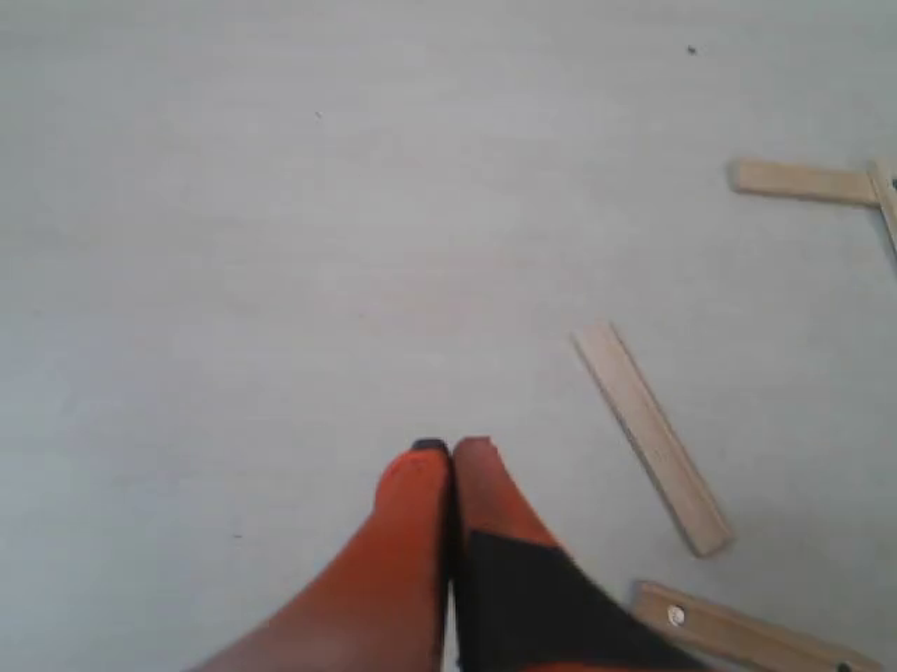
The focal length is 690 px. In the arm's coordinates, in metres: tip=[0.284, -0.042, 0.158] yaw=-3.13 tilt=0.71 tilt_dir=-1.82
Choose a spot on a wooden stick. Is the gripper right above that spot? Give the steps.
Wooden stick: at (655, 441)
Going straight down, the gripper lands at: (355, 514)
Error right in the image ≈ 0.133 m
Error up in the image ≈ 0.033 m
Image right, in the arm's axes = (cos(yaw), sin(yaw)) = (cos(-3.13), sin(-3.13)) = (-1.000, -0.012)
Image up, in the arm's axes = (-sin(yaw), cos(yaw)) = (0.012, -1.000)
Move = error right × image right + error up × image up = 0.133 × (-1.000, -0.012) + 0.033 × (0.012, -1.000) = (-0.133, -0.035) m
Target = tip + move = (0.284, -0.042) + (-0.133, -0.035) = (0.151, -0.077) m
Distance to move = √((-0.133)² + (-0.035)²) = 0.138 m
Lined up (within 0.02 m)? 0.138 ≥ 0.02, so no
